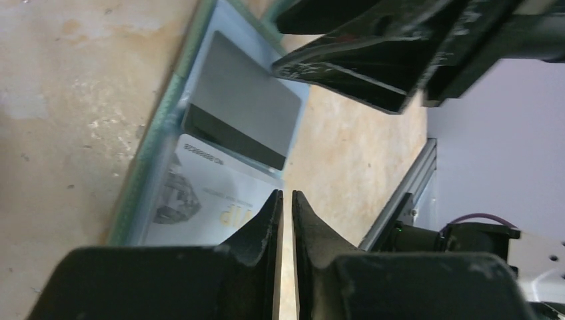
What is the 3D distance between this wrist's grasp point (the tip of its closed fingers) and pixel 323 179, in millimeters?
121

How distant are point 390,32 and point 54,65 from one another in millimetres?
126

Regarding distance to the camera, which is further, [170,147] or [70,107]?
[170,147]

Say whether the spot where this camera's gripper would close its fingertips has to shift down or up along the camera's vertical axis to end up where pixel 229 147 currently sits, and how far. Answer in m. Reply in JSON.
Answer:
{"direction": "up", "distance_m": 0.026}

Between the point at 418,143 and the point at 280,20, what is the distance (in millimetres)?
427

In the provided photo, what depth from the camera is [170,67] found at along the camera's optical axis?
0.454ft

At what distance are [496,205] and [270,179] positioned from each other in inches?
25.45

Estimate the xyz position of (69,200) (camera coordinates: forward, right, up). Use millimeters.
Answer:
(111, -85, -16)

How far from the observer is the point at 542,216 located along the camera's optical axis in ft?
1.893

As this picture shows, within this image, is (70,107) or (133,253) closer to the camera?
(133,253)

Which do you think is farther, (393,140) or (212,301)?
(393,140)

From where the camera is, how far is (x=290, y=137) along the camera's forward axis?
203 mm

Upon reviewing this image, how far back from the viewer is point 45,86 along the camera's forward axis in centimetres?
10.2

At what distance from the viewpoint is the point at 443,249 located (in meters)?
0.375

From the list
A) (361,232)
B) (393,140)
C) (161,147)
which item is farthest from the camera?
(393,140)

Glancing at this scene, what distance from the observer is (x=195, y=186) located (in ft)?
0.459

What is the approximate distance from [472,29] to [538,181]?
628mm

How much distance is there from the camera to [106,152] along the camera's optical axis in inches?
4.70

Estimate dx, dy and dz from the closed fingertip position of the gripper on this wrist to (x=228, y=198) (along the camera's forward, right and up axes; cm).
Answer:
(0.8, -3.2, -0.2)

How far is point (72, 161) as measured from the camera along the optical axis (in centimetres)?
11.0

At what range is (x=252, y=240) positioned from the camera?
8.3cm

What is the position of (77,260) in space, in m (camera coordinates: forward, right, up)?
(0.033, -0.025, -0.012)

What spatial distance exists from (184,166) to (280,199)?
0.157 feet

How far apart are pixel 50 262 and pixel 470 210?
0.762 metres

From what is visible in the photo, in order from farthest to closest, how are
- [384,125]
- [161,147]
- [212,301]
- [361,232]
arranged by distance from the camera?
[384,125] → [361,232] → [161,147] → [212,301]

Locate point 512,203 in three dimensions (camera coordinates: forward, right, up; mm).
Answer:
(602, 476, -91)

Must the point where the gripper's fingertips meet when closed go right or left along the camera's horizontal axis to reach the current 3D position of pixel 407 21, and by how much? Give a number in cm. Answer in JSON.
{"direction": "right", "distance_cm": 4.4}
